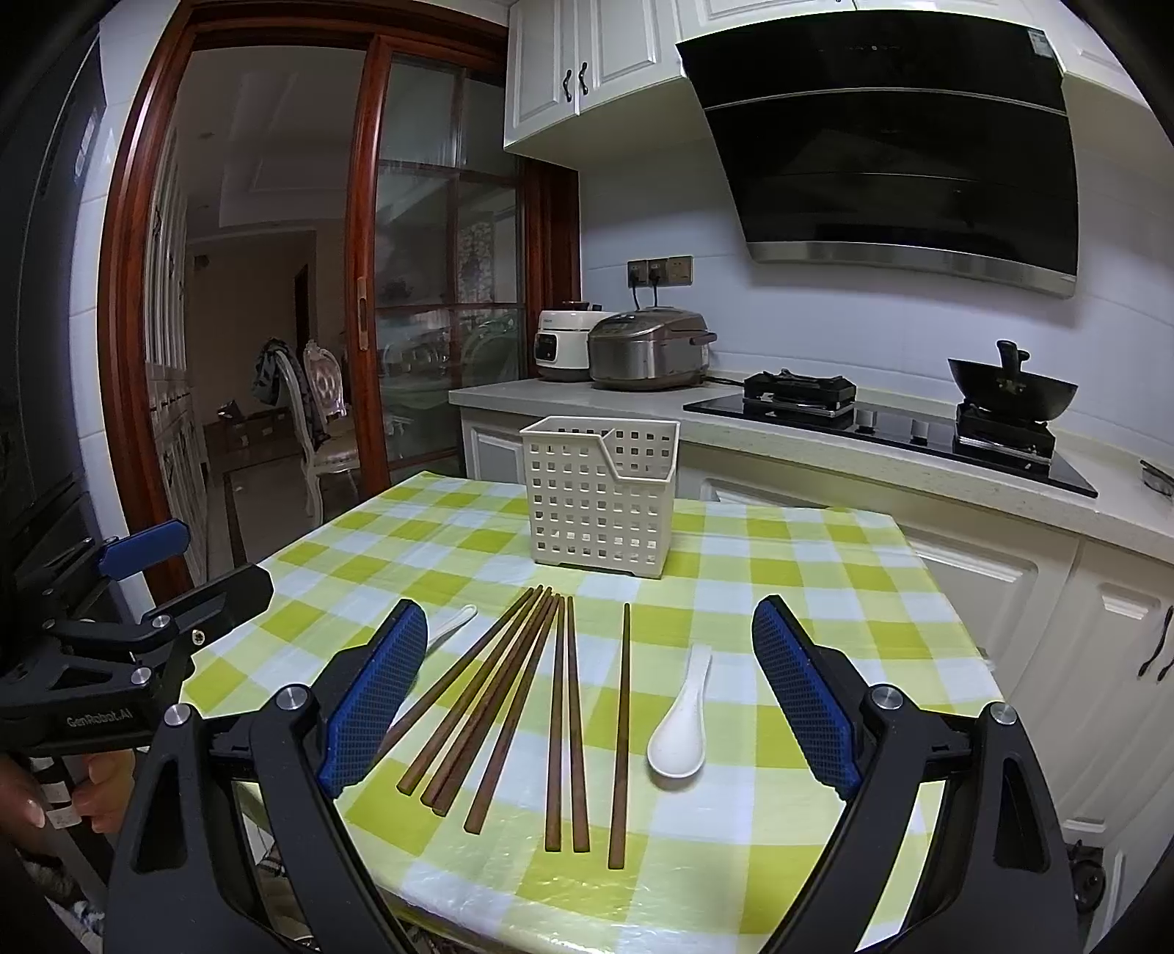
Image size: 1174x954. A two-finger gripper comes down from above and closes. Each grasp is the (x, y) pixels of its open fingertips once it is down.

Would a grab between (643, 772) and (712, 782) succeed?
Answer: No

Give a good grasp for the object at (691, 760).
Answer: [[655, 707], [716, 712]]

